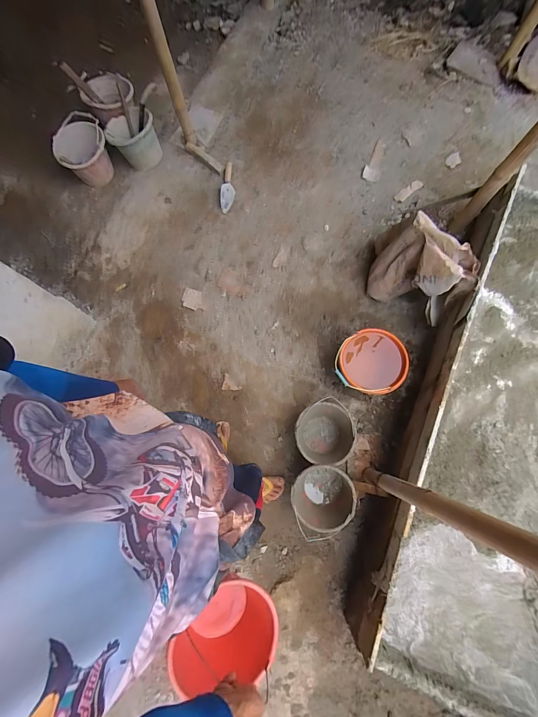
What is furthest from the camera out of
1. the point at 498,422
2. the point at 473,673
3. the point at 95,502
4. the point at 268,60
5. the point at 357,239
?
the point at 268,60

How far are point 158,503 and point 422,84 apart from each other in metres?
2.61

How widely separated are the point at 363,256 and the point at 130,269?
1228 millimetres

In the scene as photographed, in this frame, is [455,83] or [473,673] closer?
[473,673]

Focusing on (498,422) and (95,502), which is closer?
(95,502)

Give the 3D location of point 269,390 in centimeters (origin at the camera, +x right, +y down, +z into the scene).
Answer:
(0.3, 14.4, 138.0)

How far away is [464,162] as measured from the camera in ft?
5.54

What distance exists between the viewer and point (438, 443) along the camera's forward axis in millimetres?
1244

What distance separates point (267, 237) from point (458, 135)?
1.27 meters

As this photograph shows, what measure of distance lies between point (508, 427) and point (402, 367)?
551 millimetres

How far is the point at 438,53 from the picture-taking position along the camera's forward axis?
197.0cm

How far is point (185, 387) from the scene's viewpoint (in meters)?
1.45

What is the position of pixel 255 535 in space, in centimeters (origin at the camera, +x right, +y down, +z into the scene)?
(-2.3, 29.3, 50.5)

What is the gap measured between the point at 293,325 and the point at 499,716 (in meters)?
1.50

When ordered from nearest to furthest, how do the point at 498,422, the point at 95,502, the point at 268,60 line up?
the point at 95,502 < the point at 498,422 < the point at 268,60

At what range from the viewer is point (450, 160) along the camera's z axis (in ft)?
5.54

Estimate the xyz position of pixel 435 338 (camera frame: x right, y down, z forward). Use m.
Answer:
(0.706, -0.084, 1.302)

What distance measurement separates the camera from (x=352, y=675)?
1.12m

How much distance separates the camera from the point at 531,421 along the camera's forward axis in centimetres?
131.6

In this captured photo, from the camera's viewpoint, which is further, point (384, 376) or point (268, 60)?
point (268, 60)

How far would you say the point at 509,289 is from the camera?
1.44 metres

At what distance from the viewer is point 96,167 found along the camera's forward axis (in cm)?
175.0

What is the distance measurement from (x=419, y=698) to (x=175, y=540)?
148.8 centimetres
